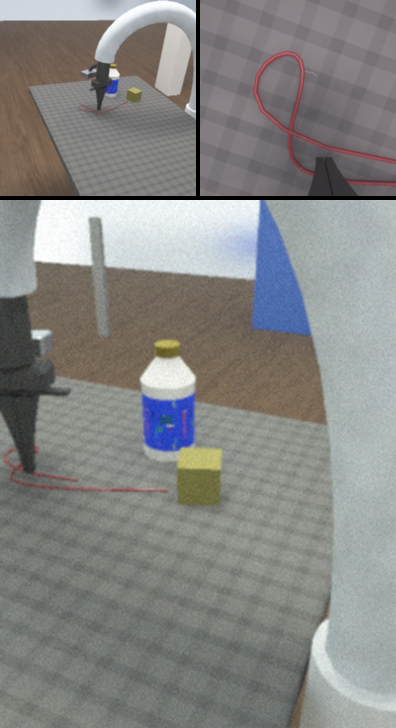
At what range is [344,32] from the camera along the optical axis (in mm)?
129

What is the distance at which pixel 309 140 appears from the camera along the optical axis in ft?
0.441

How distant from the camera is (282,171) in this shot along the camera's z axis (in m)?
0.142

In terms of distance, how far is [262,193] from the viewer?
0.145m

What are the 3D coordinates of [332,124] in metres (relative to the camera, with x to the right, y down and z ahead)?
(0.027, 0.021, 0.135)

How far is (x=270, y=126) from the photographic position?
0.139 metres

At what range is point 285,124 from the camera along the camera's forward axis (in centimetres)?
13.8

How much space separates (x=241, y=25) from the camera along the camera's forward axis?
5.30 inches

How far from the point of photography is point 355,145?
0.444 ft

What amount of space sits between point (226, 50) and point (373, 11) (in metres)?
0.113

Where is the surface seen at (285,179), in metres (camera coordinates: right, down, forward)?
(-0.010, 0.066, 0.142)

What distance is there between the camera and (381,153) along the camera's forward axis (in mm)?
134

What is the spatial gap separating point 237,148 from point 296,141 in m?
0.047

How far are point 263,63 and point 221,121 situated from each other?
57mm

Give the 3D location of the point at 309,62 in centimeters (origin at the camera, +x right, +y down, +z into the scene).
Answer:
(0.9, -2.7, 13.3)
